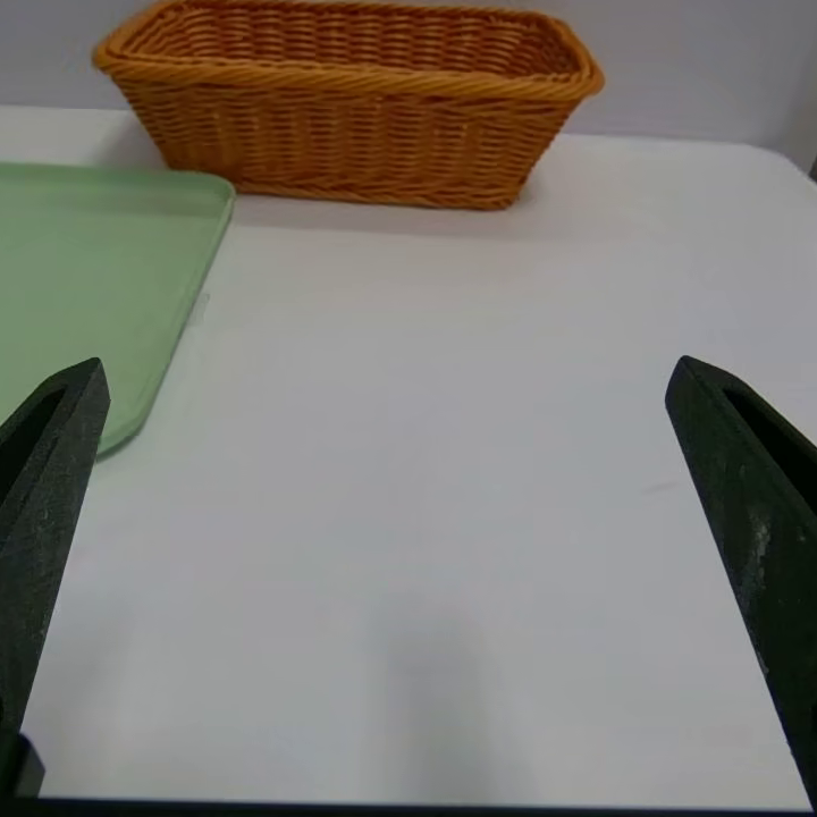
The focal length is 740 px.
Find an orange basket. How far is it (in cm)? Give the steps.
Pixel: (348, 101)
Edge pixels: (120, 88), (571, 114)
Size in pixels = √((571 - 120)² + (114 - 88)²) = 452 px
Actual size ≈ 25.3 cm
Depth = focal length · actual size / size in pixels = 740 · 25.3 / 452 = 41.4 cm
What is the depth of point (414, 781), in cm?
18.9
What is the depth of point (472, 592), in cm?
23.6
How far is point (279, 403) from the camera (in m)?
0.308
